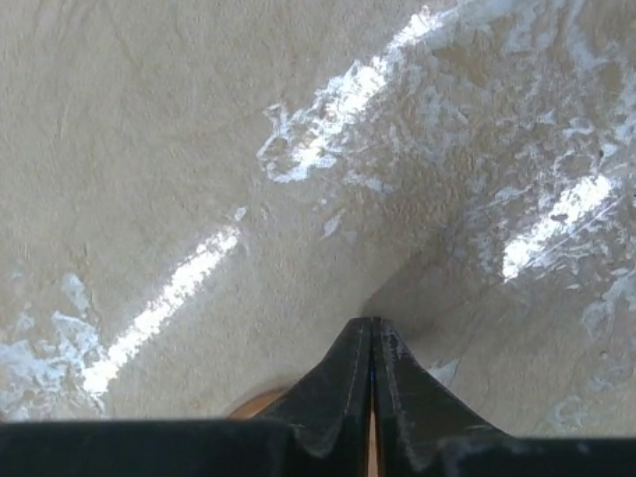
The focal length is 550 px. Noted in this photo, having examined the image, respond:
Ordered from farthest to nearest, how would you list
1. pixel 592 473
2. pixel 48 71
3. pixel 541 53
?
pixel 48 71 > pixel 541 53 > pixel 592 473

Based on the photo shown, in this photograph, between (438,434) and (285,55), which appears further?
(285,55)

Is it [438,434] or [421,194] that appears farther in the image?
[421,194]

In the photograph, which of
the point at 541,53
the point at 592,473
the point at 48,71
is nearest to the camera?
the point at 592,473

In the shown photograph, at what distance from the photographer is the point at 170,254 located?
0.517 feet

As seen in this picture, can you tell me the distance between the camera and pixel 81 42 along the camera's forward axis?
5.78 inches

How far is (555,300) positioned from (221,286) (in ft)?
0.299

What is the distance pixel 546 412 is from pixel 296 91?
0.110 m

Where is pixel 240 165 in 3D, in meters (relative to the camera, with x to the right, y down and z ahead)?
(-0.020, -0.019, 0.146)

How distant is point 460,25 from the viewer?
0.126m

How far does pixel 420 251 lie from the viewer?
0.467 feet

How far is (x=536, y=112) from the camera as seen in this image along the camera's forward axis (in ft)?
0.418

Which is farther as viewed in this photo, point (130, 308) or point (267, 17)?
point (130, 308)

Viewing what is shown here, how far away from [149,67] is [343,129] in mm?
51

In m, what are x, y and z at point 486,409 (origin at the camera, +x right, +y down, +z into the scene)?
(0.048, 0.049, 0.150)

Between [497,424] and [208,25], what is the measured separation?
131mm

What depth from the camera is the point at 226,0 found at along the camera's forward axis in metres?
0.136

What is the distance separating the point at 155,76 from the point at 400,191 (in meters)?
0.069

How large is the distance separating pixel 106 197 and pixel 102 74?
3.2cm

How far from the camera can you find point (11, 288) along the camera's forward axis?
17.1cm

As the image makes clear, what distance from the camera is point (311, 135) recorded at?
140 millimetres

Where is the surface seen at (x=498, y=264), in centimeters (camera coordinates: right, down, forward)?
(4.7, 0.7, 13.9)

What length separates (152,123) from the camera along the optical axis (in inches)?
5.85
